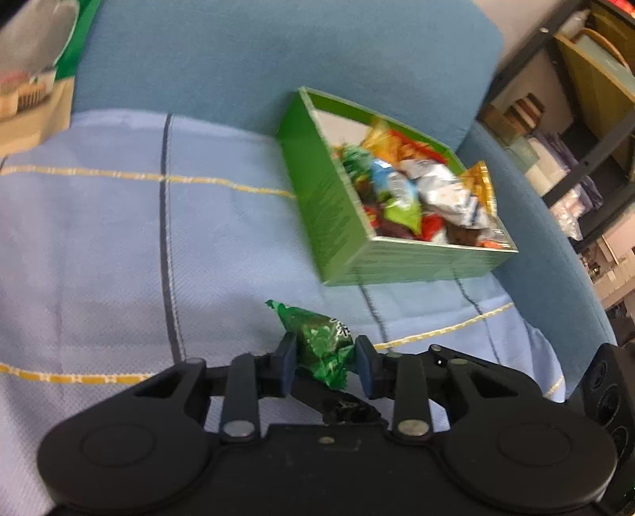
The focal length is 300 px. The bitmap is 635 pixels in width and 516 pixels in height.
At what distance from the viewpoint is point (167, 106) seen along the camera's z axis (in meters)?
0.232

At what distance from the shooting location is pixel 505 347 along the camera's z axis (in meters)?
0.309

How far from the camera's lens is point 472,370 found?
86 millimetres

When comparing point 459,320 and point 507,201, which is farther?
point 507,201

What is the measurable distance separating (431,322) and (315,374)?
0.178 meters

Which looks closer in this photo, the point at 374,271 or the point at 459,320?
the point at 374,271

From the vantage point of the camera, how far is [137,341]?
13.3cm

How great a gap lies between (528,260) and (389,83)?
320mm

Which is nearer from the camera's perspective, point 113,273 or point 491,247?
point 113,273

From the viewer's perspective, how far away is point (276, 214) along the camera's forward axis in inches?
9.67

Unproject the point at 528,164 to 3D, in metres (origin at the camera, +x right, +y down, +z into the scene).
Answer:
(0.503, -0.267, 0.572)

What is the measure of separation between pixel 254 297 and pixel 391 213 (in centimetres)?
11.5

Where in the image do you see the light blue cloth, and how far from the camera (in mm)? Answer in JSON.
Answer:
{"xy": [99, 246], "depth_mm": 145}

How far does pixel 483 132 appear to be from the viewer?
438mm

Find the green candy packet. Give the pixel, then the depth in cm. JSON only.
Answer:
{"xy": [324, 349], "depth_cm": 13.3}

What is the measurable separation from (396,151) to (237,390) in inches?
10.75

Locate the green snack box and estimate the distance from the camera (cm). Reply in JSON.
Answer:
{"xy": [329, 222], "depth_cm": 22.5}

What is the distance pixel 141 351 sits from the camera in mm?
132

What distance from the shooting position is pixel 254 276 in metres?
0.202

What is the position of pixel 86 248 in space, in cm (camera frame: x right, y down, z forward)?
(-15.0, -1.5, 13.9)
